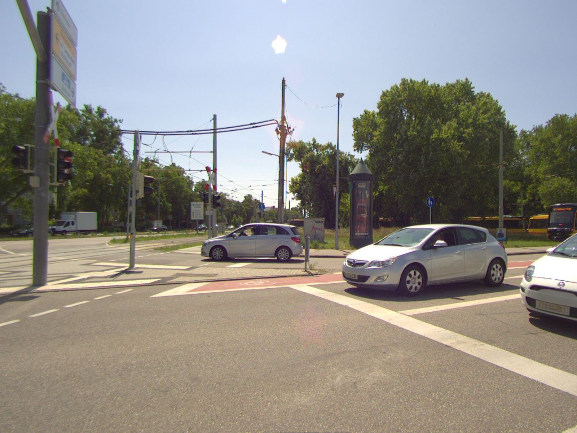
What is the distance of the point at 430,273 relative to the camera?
739 centimetres

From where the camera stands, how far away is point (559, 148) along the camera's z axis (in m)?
61.8

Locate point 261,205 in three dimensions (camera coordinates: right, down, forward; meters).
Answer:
(-2.50, -1.04, 34.06)

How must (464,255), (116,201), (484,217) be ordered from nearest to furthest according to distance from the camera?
(464,255) → (484,217) → (116,201)

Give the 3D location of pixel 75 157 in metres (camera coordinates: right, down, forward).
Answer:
(-30.59, -8.23, 53.39)

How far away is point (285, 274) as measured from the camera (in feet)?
34.1

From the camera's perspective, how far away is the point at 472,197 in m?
44.9

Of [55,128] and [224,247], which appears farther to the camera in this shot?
[224,247]

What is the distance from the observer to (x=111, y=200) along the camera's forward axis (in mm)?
69962

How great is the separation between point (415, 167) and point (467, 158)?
5803 mm

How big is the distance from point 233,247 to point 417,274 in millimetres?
8932

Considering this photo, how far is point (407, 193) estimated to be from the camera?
41375 mm

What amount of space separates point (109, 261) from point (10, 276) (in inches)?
144

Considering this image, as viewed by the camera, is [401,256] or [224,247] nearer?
[401,256]

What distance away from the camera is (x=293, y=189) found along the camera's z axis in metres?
53.8

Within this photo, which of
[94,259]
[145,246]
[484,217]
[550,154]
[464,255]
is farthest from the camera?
[550,154]

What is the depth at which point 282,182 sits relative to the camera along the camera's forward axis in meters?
24.1

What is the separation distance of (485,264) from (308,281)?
14.1 ft

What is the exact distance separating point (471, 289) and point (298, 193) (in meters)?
46.3

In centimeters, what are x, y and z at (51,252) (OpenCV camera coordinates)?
(-1123, 164, 1767)

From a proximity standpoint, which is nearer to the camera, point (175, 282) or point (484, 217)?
point (175, 282)

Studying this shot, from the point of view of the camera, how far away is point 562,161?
61.8 meters

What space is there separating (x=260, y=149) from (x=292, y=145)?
25.7 m
